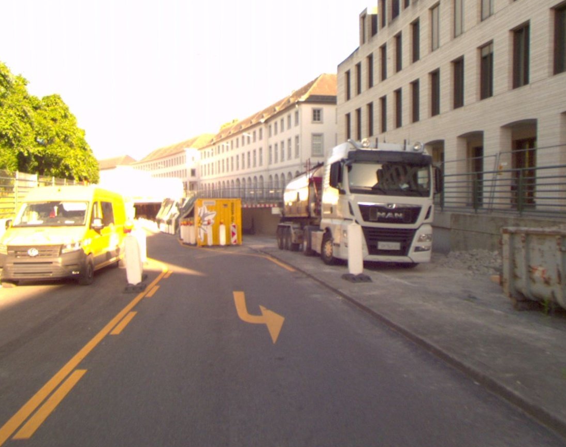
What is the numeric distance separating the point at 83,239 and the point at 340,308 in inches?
243

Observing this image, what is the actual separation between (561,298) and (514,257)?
108 centimetres

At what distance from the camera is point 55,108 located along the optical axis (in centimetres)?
3907

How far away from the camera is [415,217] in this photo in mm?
12310

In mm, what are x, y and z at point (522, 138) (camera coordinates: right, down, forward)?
(11963, -4300, 25012)

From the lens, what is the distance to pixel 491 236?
13.4m

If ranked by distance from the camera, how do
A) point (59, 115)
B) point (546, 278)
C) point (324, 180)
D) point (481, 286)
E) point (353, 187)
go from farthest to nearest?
point (59, 115) → point (324, 180) → point (353, 187) → point (481, 286) → point (546, 278)

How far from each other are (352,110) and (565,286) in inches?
1413

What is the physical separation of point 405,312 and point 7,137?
87.6 feet

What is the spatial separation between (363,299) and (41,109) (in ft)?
112

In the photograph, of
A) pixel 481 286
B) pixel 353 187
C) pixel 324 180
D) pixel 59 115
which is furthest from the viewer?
pixel 59 115

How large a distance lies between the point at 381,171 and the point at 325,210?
194 cm

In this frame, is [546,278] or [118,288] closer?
[546,278]

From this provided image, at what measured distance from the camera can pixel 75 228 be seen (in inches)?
427

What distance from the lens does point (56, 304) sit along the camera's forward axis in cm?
911

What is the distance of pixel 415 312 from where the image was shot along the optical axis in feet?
24.6

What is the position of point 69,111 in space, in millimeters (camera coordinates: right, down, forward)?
(-19344, -10102, 40610)

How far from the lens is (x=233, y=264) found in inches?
637

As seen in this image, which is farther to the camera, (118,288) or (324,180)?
(324,180)

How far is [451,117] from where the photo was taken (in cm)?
2601

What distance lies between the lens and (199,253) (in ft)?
71.9

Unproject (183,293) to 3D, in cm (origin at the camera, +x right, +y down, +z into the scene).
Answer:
(-224, 153, 1019)

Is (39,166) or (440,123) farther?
(39,166)
